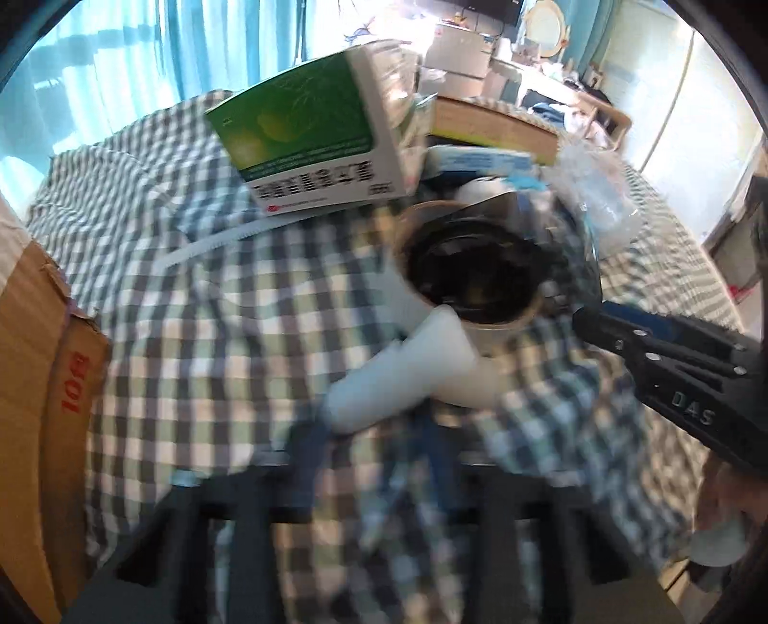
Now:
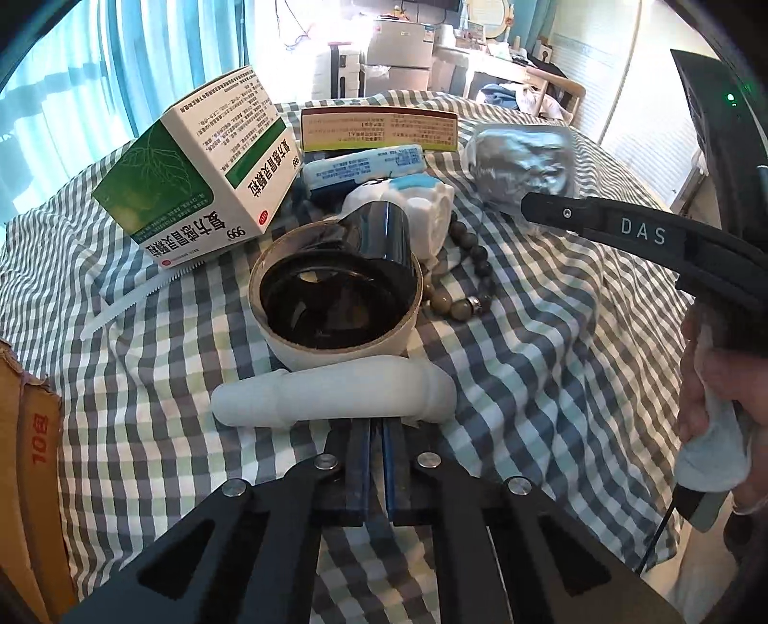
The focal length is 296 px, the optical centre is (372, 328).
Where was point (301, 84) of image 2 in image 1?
hidden
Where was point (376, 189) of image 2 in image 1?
[505, 184]
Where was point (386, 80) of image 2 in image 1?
[441, 85]
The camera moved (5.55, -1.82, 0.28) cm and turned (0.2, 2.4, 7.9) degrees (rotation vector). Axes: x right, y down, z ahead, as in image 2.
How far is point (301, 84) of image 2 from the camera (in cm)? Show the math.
Match in image 1: hidden, so can't triangulate
Depth by eye ≈ 120.6 cm
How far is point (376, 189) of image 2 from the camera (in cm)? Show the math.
Match in image 1: (505, 184)
Lens distortion: too large to triangulate
Depth by eye ≈ 14.2 cm
